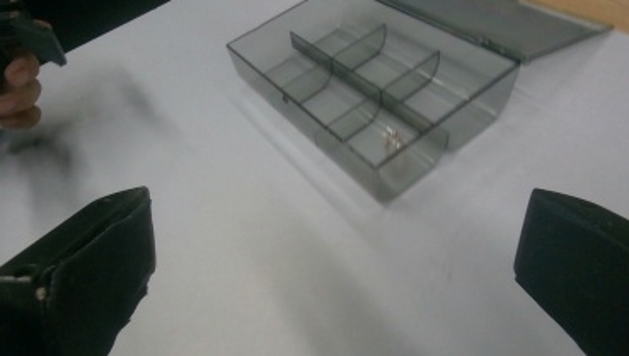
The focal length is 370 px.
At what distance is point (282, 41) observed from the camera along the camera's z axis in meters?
0.336

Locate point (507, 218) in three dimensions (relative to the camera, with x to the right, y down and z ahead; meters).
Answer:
(0.114, 0.024, 0.225)

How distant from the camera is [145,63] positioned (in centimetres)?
39.6

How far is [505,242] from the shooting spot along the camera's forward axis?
0.712ft

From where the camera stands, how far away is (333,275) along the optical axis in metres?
0.221

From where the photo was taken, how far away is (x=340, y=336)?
200mm

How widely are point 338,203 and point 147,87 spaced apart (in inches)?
9.65

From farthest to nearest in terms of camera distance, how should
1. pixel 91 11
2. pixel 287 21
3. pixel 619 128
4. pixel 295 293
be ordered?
pixel 91 11 → pixel 287 21 → pixel 619 128 → pixel 295 293

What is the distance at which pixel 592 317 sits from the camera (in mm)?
72

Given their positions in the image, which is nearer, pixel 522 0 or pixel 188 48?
pixel 522 0

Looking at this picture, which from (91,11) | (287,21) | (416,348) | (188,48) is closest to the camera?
(416,348)

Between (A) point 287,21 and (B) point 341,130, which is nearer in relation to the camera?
(B) point 341,130

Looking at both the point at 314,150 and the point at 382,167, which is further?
the point at 314,150

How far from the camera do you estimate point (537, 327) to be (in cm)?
18.8

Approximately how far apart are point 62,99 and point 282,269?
327 mm

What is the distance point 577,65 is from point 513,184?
12.7cm

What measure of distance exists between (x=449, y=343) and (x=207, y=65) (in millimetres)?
323

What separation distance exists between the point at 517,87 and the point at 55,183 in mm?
384

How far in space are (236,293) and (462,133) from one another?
177 mm

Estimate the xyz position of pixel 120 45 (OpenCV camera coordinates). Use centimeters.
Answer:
(-23.2, -15.9, 43.0)

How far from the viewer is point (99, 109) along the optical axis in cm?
36.0

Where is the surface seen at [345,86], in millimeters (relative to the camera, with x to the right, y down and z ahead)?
(25, -77, 314)

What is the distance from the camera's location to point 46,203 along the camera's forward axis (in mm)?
295
